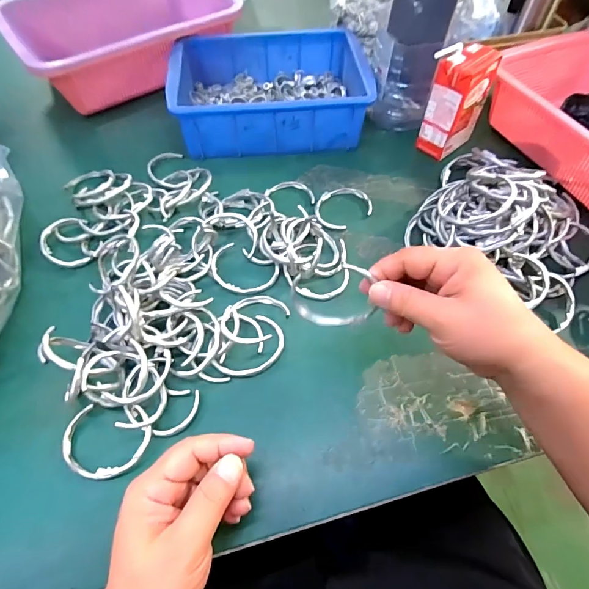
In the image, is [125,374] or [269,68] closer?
[125,374]

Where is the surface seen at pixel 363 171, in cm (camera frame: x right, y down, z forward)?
(8.6, -15.3, 46.8)

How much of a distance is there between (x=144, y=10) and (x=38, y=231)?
0.50 meters

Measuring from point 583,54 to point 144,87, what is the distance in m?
0.59

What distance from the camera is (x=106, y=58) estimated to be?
1.565ft

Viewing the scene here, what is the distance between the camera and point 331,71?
0.55 m

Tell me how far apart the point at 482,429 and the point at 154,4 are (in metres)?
0.81

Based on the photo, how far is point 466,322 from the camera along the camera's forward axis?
8.77 inches

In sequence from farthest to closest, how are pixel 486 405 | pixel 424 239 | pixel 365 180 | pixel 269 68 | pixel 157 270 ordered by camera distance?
pixel 269 68 > pixel 365 180 > pixel 424 239 > pixel 157 270 > pixel 486 405

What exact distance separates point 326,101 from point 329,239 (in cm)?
17.0

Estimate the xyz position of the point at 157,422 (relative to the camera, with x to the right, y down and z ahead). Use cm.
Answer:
(-11.0, 10.4, 30.4)

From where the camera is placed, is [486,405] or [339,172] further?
[339,172]

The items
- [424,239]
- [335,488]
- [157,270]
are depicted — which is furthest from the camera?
[424,239]

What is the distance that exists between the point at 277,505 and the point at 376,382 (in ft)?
0.41

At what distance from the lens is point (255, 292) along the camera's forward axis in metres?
0.37

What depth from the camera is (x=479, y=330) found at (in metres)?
0.22

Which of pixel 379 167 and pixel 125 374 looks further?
pixel 379 167

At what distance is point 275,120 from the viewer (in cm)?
44.7

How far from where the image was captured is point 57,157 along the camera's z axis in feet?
1.64

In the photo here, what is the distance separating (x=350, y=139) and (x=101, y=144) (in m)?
0.35

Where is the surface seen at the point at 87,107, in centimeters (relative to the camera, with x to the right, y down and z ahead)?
(-28.1, -25.4, 50.9)

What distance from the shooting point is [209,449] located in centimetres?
23.5

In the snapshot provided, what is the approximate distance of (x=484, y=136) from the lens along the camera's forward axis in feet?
1.66
